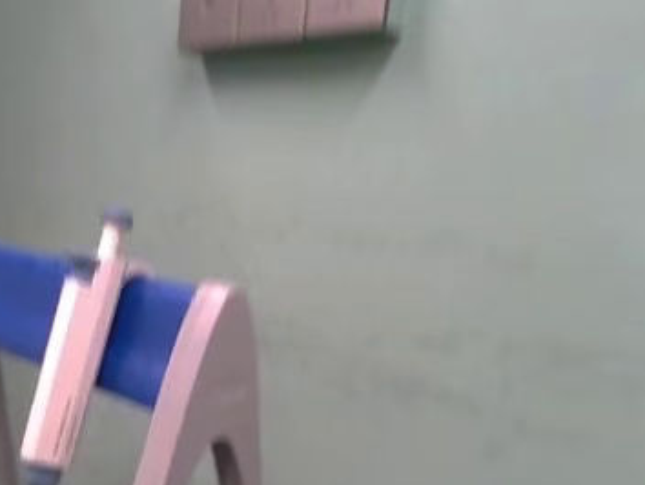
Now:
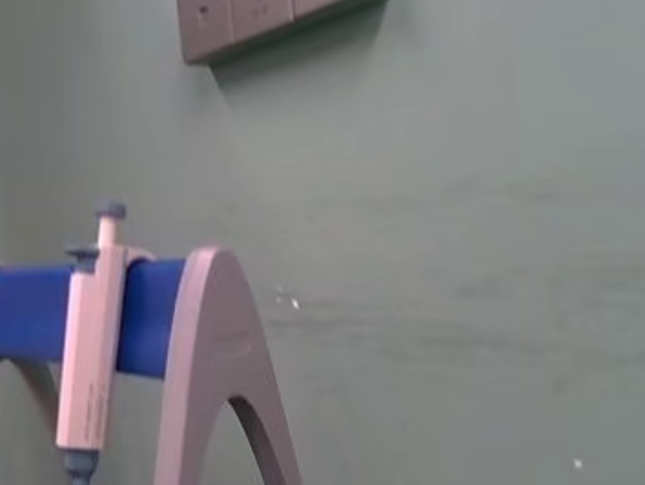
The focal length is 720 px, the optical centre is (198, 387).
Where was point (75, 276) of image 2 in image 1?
[69, 283]
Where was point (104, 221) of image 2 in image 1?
[108, 228]
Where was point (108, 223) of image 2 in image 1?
[112, 231]
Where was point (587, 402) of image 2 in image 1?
[515, 469]
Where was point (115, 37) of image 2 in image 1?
[106, 1]
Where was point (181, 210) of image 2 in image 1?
[145, 197]
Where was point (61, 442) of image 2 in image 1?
[27, 453]
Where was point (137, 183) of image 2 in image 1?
[102, 158]
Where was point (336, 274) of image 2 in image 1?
[295, 297]
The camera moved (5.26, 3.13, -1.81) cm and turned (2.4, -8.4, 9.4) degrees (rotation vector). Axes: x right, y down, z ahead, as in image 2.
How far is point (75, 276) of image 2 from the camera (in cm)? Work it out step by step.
Match in image 1: (69, 283)
Lens distortion: small
With the camera's turn undone = (69, 283) rotated by (-2.4, 8.4, -9.4) degrees = (163, 328)
Shift in x = 163 - 75 = 88 px
Pixels from centre = 163 - 198 = -35 px
Depth = (focal length * move right - pixels from centre * move ahead) / shift = (720 * 5.26 - (-35) * (-1.81)) / 88 = (3787.2 - 63.35) / 88 = 3723.85 / 88 = 42.3 cm
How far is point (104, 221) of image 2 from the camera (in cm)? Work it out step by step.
Match in image 1: (108, 228)
Lens distortion: small
With the camera's turn undone = (108, 228) rotated by (-2.4, 8.4, -9.4) degrees = (192, 269)
Shift in x = 192 - 104 = 88 px
Pixels from centre = 192 - 198 = -6 px
Depth = (focal length * move right - pixels from centre * move ahead) / shift = (720 * 5.26 - (-6) * (-1.81)) / 88 = (3787.2 - 10.86) / 88 = 3776.34 / 88 = 42.9 cm
